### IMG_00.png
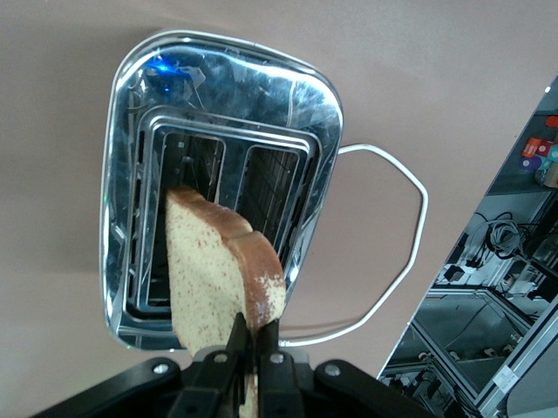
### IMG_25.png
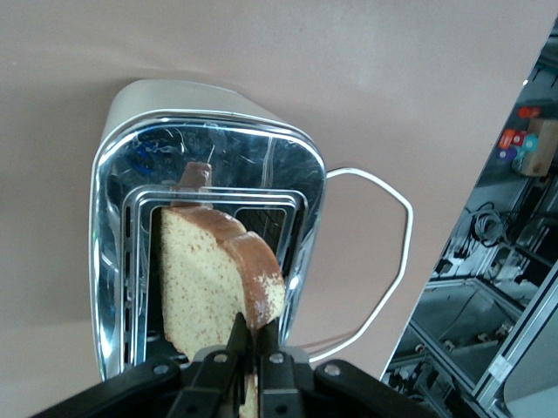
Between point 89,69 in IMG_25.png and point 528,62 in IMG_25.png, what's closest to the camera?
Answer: point 89,69 in IMG_25.png
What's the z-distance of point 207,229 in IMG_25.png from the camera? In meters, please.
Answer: approximately 0.172 m
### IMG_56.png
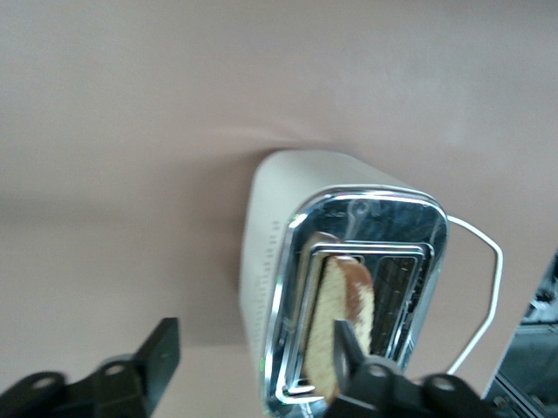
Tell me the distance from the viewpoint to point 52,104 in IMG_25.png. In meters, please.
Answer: approximately 0.305 m
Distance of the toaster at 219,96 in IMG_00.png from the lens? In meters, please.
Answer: approximately 0.197 m
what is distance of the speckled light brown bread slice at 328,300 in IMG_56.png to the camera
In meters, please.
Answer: approximately 0.266 m
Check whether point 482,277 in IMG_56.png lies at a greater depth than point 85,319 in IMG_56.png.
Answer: yep
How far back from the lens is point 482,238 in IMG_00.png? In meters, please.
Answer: approximately 1.743 m
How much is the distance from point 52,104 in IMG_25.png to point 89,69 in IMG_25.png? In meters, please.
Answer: approximately 0.046 m
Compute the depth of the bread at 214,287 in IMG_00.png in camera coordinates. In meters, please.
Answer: approximately 0.178 m
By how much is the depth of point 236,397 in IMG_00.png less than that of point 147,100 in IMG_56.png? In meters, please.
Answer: 0.238 m
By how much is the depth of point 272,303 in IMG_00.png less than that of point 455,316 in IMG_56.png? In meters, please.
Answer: 0.444 m
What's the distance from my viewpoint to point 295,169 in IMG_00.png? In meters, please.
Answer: approximately 0.239 m
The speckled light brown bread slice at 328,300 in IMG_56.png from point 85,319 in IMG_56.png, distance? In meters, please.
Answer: approximately 0.339 m
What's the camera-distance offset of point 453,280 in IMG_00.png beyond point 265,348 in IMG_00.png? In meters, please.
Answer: approximately 1.729 m
